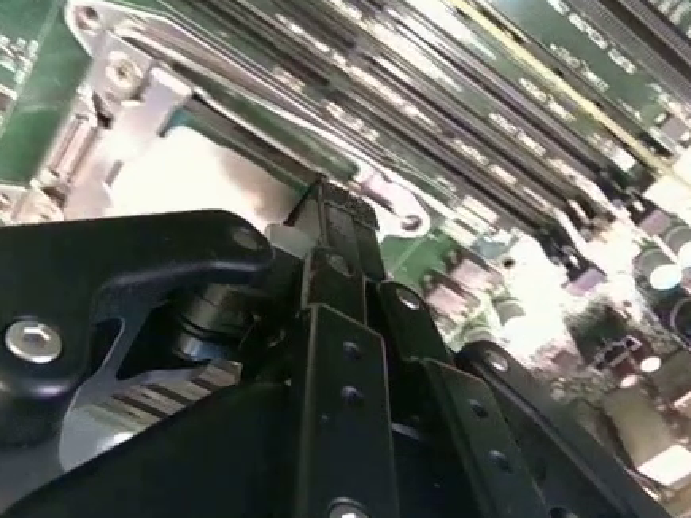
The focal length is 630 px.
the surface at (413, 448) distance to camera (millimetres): 94
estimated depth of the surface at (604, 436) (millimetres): 206
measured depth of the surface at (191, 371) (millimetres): 112
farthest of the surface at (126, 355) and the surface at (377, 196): surface at (377, 196)
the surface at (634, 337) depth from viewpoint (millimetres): 193
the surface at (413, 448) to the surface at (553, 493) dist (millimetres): 28
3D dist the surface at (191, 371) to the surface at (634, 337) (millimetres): 139
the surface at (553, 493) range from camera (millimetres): 104
